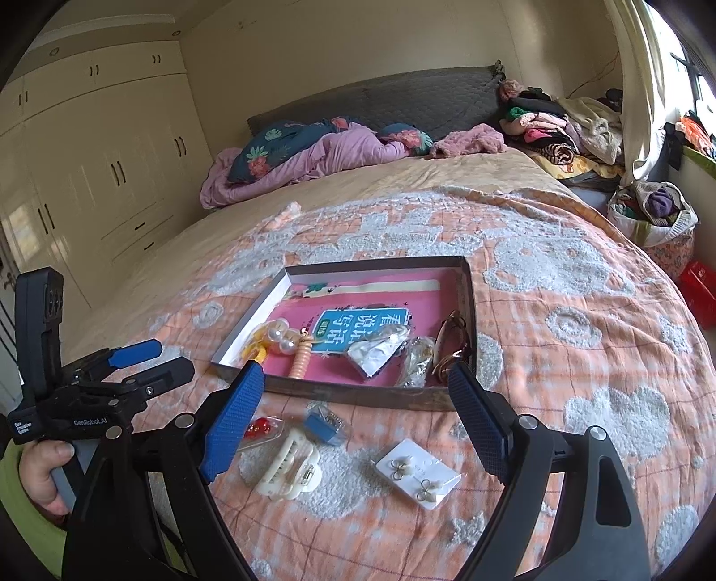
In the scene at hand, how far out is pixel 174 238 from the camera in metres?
1.301

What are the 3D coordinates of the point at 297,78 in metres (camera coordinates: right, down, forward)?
(-0.512, -1.883, 1.826)

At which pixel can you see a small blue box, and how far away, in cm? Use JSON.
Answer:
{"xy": [324, 424], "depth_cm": 21.6}

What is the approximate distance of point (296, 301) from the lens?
44.4 centimetres

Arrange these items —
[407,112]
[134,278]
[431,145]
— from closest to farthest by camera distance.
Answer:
1. [134,278]
2. [431,145]
3. [407,112]

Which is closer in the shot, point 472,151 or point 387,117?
point 472,151

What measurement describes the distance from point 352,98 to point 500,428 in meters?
2.248

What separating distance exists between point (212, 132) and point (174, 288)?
257.2 cm

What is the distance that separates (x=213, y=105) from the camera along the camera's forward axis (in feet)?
6.845

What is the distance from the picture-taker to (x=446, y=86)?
4.808 feet

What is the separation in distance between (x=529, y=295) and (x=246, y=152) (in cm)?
162.5

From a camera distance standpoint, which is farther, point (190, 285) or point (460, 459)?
point (190, 285)

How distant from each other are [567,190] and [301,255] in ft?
2.699

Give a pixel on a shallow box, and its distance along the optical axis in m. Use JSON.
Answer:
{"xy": [353, 393], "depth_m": 0.246}

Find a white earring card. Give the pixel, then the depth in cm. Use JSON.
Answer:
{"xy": [418, 476], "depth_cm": 18.3}

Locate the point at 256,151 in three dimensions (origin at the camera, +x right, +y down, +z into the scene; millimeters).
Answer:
(-583, -838, 1389)

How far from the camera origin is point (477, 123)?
153.0 cm

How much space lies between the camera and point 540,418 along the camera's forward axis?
7.41 inches

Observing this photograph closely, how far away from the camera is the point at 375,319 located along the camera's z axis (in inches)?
14.05

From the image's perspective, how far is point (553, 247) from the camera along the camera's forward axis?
15.70 inches
